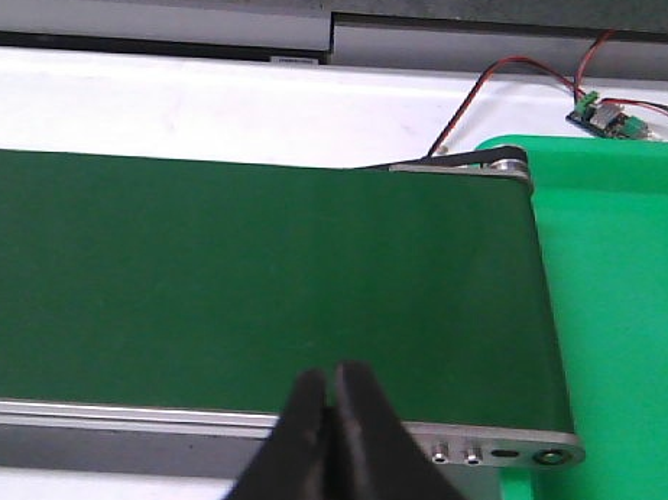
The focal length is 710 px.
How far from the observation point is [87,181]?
37.4 cm

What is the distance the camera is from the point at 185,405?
30.0 cm

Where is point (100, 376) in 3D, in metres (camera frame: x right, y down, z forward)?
(-0.100, 0.054, 0.306)

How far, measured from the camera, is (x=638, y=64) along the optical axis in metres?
0.552

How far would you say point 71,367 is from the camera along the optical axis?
1.010ft

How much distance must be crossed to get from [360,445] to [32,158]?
34.7 centimetres

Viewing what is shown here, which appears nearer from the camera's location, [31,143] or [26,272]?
[26,272]

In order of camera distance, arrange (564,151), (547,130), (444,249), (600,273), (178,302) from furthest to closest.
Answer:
(547,130), (564,151), (600,273), (444,249), (178,302)

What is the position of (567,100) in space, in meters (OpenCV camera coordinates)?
(0.177, -0.113, 0.540)

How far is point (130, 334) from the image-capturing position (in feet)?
1.047

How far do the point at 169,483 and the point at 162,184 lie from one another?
150 mm

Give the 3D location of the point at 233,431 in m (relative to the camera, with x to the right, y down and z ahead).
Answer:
(-0.042, 0.076, 0.303)

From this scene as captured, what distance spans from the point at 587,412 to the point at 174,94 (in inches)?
13.86

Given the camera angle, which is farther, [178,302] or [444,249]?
[444,249]

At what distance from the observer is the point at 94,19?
0.538 meters

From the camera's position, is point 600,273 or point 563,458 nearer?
point 563,458

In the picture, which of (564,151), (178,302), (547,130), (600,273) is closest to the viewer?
(178,302)

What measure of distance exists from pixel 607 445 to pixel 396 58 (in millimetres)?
327

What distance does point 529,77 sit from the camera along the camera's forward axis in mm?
556

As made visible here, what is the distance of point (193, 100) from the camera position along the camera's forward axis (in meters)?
0.520

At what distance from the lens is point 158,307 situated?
329 millimetres

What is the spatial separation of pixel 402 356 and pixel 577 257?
17.5cm

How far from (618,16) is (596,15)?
0.59 inches
